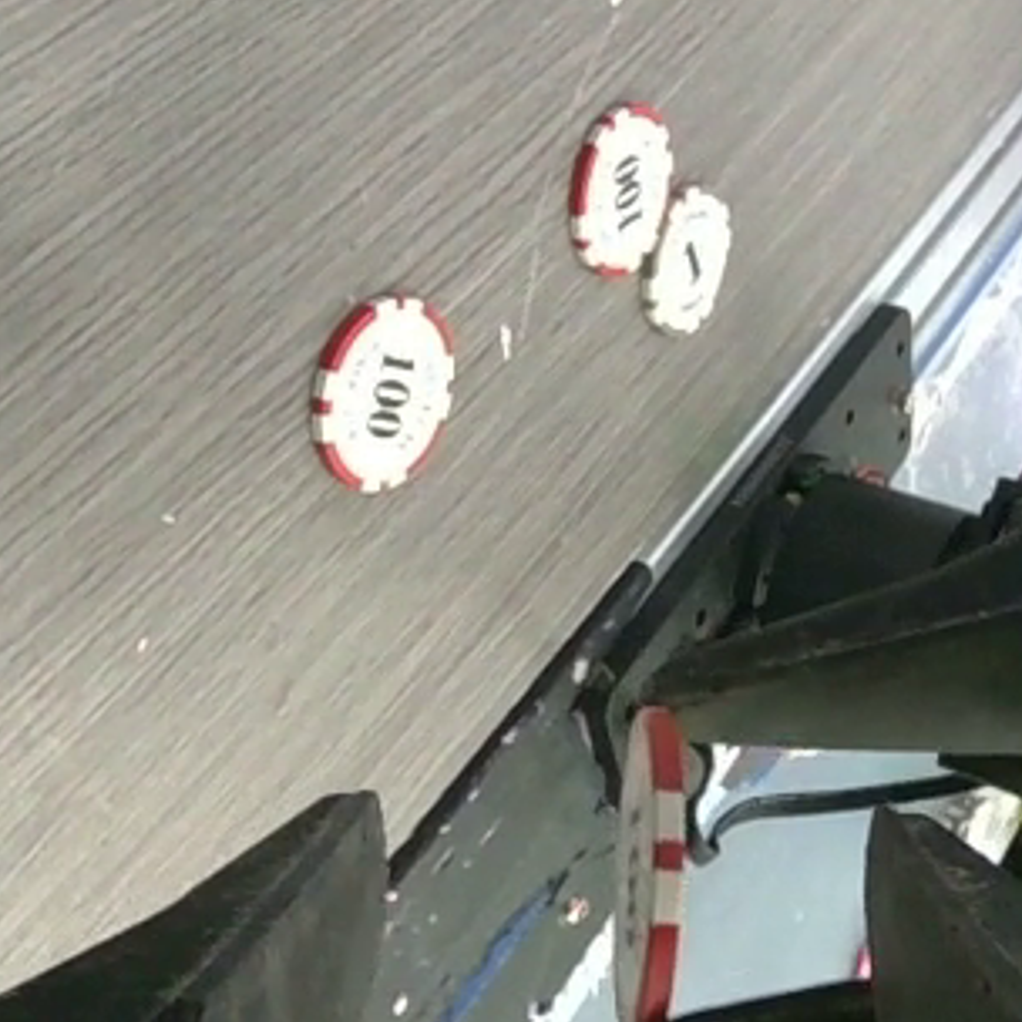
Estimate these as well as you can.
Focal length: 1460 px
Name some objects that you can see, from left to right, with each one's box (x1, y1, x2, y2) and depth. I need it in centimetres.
white poker chip: [309, 296, 454, 494]; 29.1 cm
white poker chip: [568, 104, 676, 276]; 34.3 cm
white poker chip: [642, 185, 733, 336]; 38.3 cm

